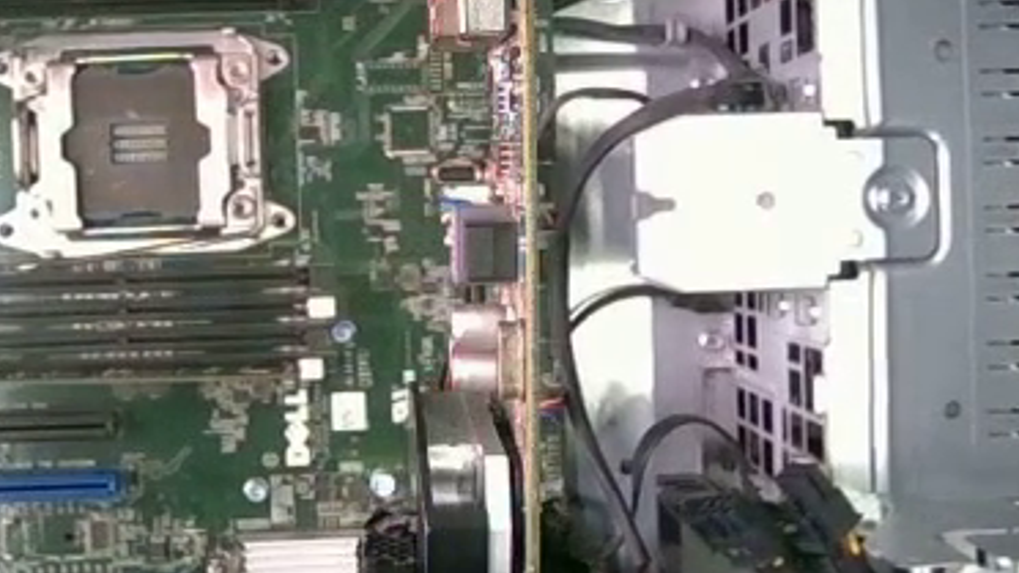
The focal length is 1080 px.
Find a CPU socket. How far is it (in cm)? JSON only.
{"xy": [138, 124], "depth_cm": 36.8}
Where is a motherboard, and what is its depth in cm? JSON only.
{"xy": [108, 212], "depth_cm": 36.8}
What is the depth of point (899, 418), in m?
0.298
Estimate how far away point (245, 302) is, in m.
0.370
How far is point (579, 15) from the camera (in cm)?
39.2
